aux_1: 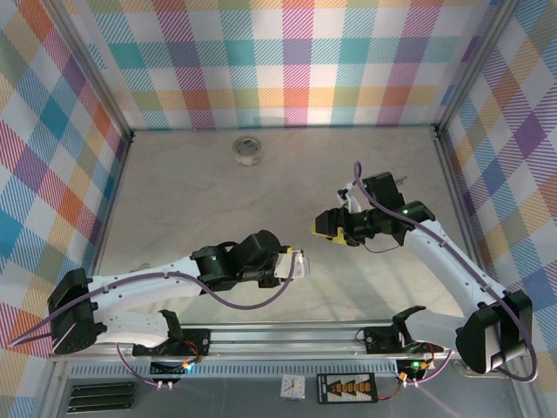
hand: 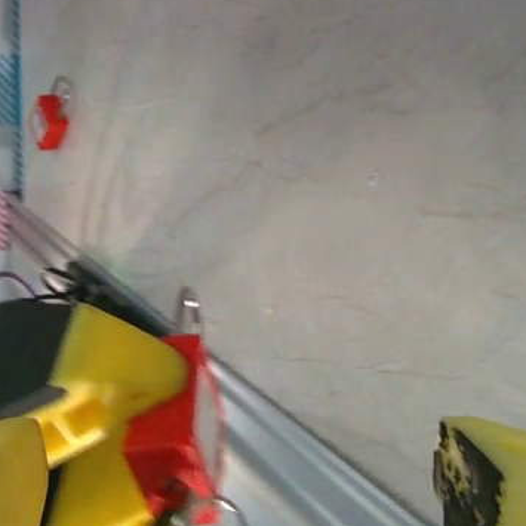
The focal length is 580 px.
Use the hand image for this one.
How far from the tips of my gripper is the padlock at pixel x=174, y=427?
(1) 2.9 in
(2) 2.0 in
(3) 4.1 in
1

